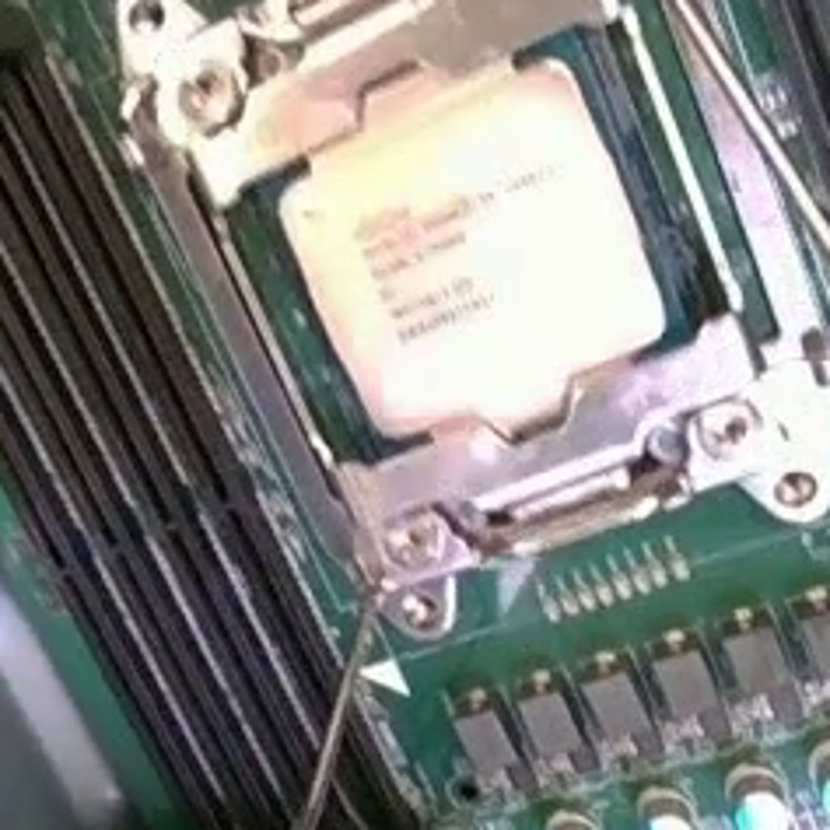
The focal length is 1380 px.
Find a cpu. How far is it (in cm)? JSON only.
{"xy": [464, 243], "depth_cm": 18.3}
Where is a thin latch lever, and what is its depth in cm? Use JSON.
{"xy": [316, 765], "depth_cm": 22.7}
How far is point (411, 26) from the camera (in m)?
0.17
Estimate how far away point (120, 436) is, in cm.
21.2
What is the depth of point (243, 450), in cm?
21.2
